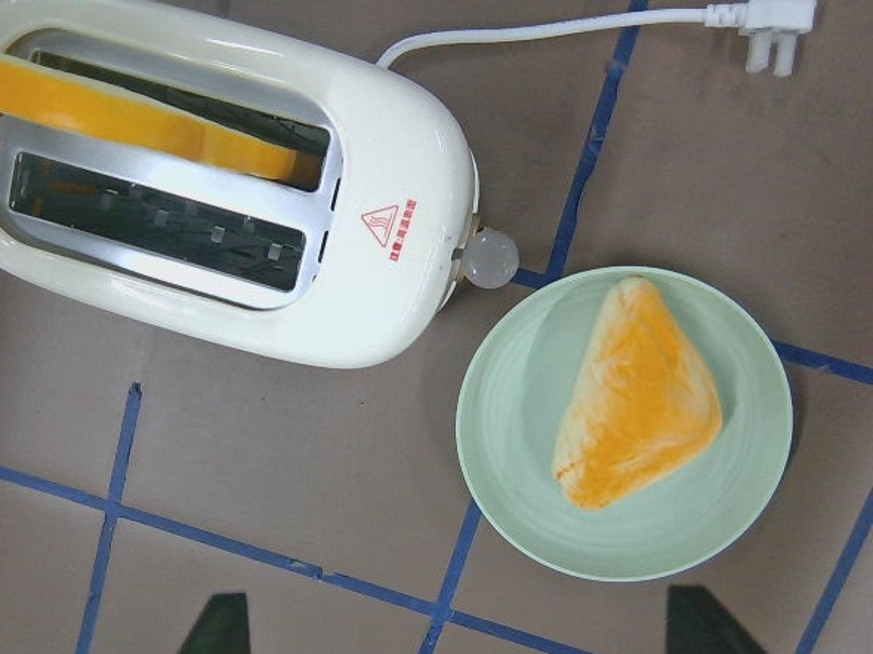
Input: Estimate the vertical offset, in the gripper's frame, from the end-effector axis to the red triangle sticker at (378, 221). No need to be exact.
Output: up by 10 centimetres
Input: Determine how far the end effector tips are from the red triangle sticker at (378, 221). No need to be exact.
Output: 16 centimetres
